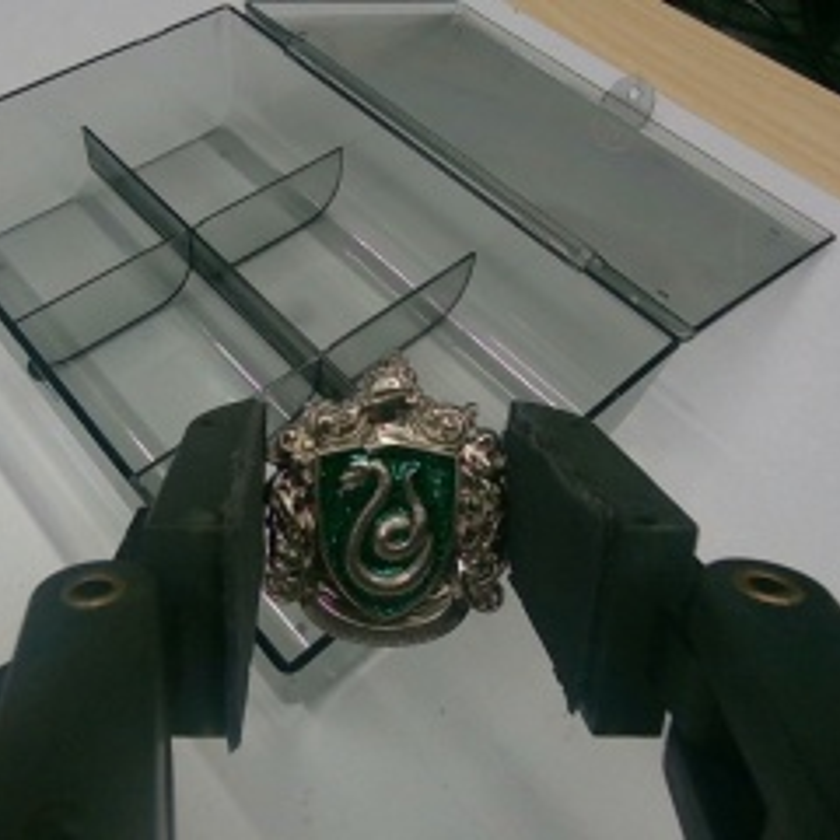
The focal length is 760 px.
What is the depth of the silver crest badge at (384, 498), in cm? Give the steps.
True span ≈ 2.8 cm
Edge pixels: (267, 498), (502, 498)
Span in the image = 502 − 267 = 235 px
Distance = focal length × true span / span in the image = 760 × 2.8 / 235 = 9.1 cm
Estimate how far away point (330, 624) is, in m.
0.088
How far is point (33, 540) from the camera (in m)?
0.195
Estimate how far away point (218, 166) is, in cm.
26.9
